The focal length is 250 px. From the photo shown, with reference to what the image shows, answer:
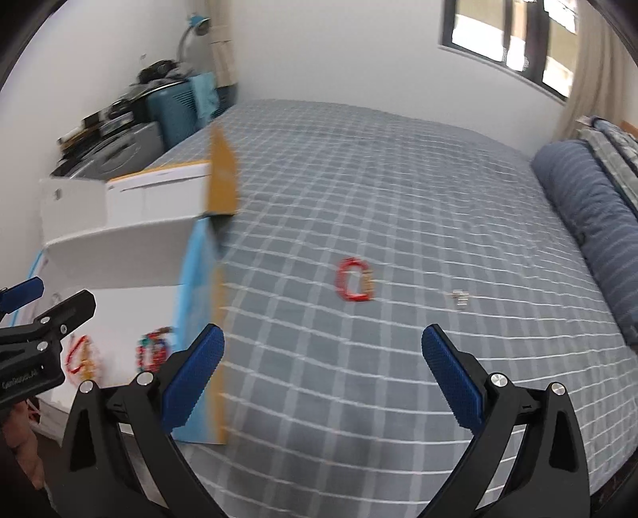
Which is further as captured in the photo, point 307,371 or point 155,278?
point 155,278

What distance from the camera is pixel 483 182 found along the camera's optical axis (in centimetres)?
66.6

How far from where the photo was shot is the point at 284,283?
1.109 feet

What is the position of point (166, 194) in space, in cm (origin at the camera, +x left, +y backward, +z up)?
(33.8, -42.7, 13.8)

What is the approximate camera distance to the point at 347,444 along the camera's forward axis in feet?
0.657

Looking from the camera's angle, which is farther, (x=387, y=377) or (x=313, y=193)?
(x=313, y=193)

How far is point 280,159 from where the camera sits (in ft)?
2.140

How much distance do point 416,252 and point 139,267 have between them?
0.443 meters

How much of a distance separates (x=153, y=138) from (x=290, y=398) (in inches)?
38.19

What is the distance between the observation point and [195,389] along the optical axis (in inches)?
2.92

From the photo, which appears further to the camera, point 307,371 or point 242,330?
point 242,330

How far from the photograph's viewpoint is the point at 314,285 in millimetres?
338

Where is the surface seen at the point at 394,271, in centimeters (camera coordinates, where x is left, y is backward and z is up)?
(-10.7, -37.2, -1.8)

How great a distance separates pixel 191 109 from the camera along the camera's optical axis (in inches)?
31.08

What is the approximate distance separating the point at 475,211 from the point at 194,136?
40.22 inches

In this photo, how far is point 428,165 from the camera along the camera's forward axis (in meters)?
0.693

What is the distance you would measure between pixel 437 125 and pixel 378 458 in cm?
113.7
